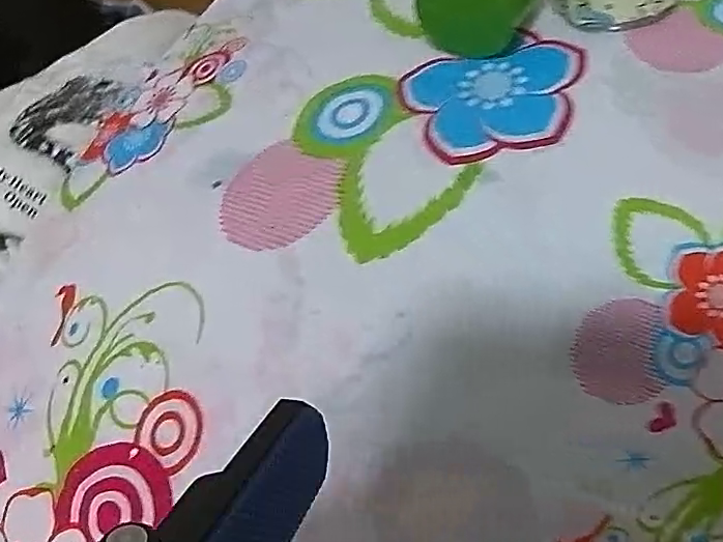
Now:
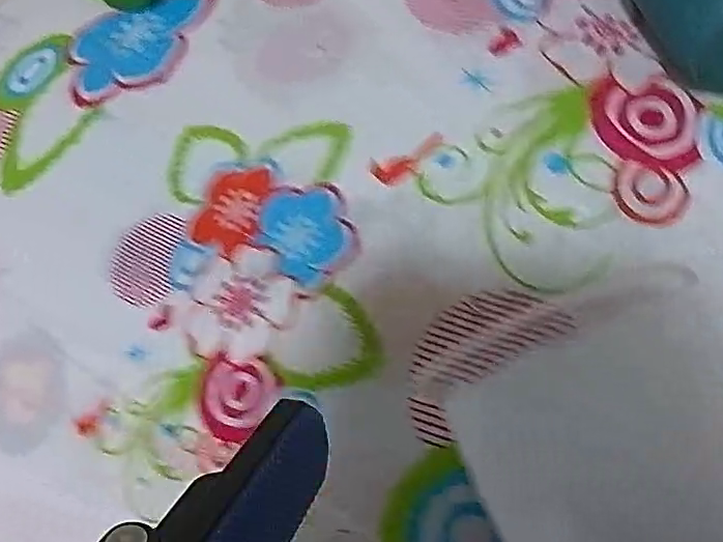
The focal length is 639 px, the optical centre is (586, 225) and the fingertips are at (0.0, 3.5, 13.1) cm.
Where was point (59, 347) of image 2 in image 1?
[508, 455]
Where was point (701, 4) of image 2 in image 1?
out of view
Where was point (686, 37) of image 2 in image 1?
out of view
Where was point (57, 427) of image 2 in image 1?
out of view
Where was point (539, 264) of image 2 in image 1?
out of view
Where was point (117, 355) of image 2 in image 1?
[606, 464]
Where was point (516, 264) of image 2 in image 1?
out of view
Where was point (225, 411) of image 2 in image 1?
out of view
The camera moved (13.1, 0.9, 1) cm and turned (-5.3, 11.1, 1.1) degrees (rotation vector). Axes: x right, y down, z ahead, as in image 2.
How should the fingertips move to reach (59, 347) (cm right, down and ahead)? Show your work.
Same point in image 1: (508, 455)
Lens distortion: too large to triangulate
Depth ≈ 16.5 cm
Right of the camera ≈ -18.7 cm
Down from the camera ≈ 4.3 cm
From the fingertips = (right, down, depth) − fingertips = (-18.7, 4.3, 16.5) − (0.0, 3.5, 13.1) = (-18.7, 0.8, 3.4) cm
Between the fingers? no
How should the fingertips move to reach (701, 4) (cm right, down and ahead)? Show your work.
Same point in image 1: out of view, so can't triangulate
Depth ≈ 24.0 cm
Right of the camera ≈ 4.6 cm
Down from the camera ≈ -8.8 cm
From the fingertips = (right, down, depth) − fingertips = (4.6, -8.8, 24.0) − (0.0, 3.5, 13.1) = (4.6, -12.3, 10.9) cm
Between the fingers? no
